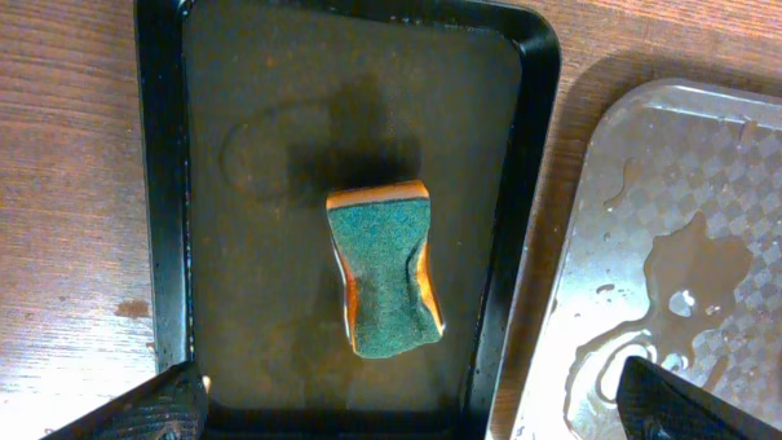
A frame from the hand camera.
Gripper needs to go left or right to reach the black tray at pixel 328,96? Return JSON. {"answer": "left"}
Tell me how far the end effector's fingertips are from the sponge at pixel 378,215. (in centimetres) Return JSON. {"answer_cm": 13.1}
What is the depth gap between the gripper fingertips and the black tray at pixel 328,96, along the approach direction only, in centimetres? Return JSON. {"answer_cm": 16.7}
